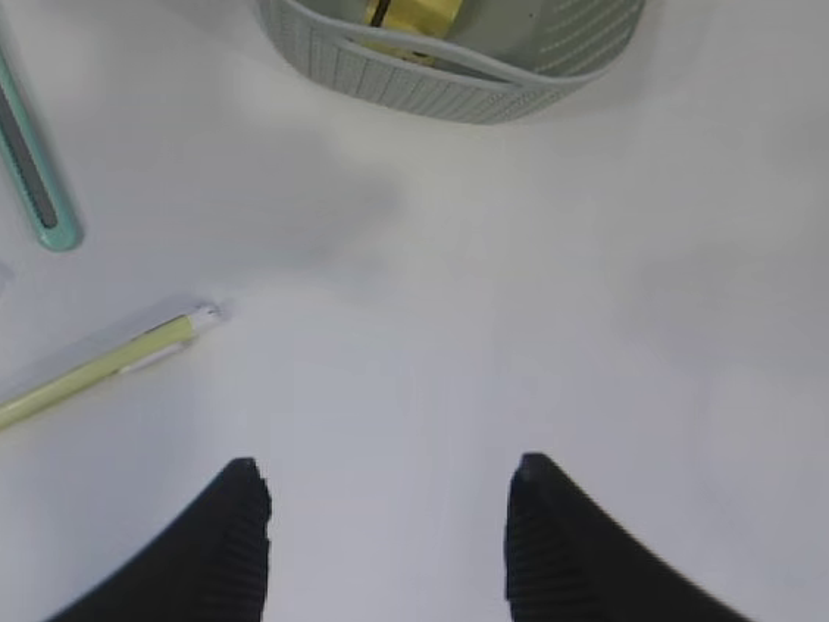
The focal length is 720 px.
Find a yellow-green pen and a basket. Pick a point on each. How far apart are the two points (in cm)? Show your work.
Yellow-green pen: at (66, 385), depth: about 30.0 cm
Basket: at (403, 81), depth: about 28.2 cm
Difference across the image: about 18.4 cm
Depth difference = 30.0 - 28.2 = 1.8 cm
Total distance = sqrt(difference across the image^2 + depth difference^2) = sqrt(18.4^2 + 1.8^2) = 18.5 cm
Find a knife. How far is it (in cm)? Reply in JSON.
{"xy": [6, 124], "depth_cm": 30.4}
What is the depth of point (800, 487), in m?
0.37
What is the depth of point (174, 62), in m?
0.33
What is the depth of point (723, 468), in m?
0.36
